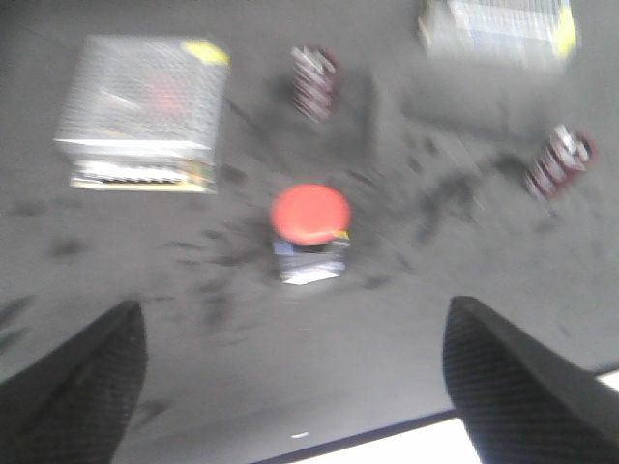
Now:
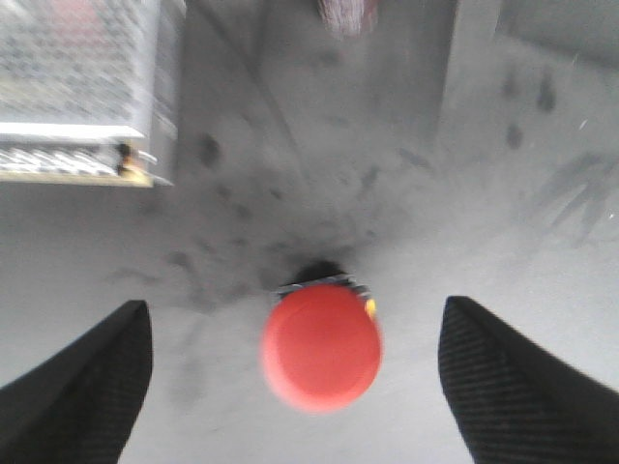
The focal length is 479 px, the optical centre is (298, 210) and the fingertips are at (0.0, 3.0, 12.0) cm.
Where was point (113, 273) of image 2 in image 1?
[171, 244]
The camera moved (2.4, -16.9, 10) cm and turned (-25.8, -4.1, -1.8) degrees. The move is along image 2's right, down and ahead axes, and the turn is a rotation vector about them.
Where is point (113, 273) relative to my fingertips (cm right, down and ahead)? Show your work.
Same point in image 1: (171, 244)
Lens distortion: small
With the camera's turn undone = (171, 244) rotated by (25.8, 4.1, 1.8) degrees = (202, 16)
Disparity in y = 16 - 273 = -257 px
Pixels from centre = 16 - 210 = -194 px
Depth = (focal length * move down - pixels from centre * move ahead) / disparity = (479 * (-16.9) - (-194) * 10) / (-257) = (-8095.1 - (-1940)) / (-257) = -6155.1 / (-257) = 23.9 cm
Right of the camera = (x - centre x) * depth / focal length = (113 - 298) * 23.9 / 479 = -9.2 cm
Down from the camera = (y - centre y) * depth / focal length = (273 - 210) * 23.9 / 479 = 3.1 cm
Offset = (right, down, depth) - fingertips = (-9.2, 3.1, 23.9) - (0.0, 3.0, 12.0) = (-9.2, 0.1, 11.9) cm
Between the fingers? no
